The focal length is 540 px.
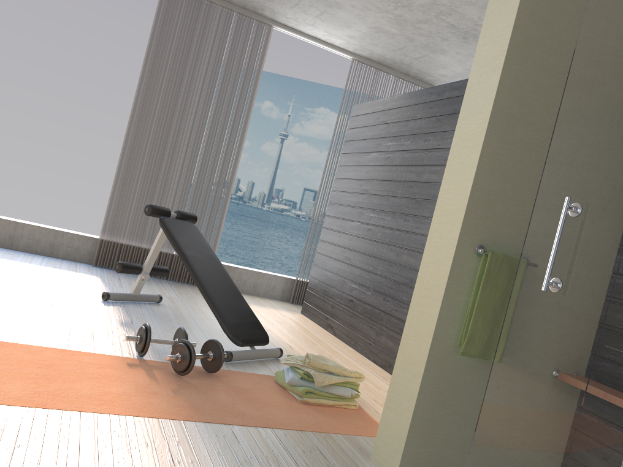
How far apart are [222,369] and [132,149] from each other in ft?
9.49

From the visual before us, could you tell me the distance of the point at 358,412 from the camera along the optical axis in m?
2.82

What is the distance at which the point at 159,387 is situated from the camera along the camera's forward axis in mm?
2468

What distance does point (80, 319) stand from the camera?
10.6 feet

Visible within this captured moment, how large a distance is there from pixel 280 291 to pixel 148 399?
3637 mm

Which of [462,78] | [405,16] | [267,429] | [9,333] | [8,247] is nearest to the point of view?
[267,429]

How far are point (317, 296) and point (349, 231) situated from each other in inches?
29.0

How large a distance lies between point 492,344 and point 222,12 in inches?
173

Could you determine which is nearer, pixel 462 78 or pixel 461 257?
pixel 461 257

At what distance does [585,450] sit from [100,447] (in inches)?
58.4

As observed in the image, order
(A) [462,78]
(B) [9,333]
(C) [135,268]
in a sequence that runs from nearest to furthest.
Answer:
(B) [9,333] < (C) [135,268] < (A) [462,78]

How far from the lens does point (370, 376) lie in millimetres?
3632

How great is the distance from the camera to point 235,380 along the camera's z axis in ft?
9.28

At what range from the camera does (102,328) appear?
317 cm

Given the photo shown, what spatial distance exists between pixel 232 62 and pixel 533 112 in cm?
378

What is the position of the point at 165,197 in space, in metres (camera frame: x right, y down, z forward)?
(-1.42, -0.35, 5.26)

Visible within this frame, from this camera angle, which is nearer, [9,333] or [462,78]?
[9,333]

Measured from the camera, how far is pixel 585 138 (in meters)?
1.71

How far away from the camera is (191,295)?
4.89 meters

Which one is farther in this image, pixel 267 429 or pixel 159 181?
pixel 159 181

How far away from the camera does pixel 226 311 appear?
132 inches

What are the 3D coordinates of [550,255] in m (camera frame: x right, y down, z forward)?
(0.73, 0.07, 1.66)

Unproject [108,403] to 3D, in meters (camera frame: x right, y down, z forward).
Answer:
(-0.80, 0.67, 2.15)
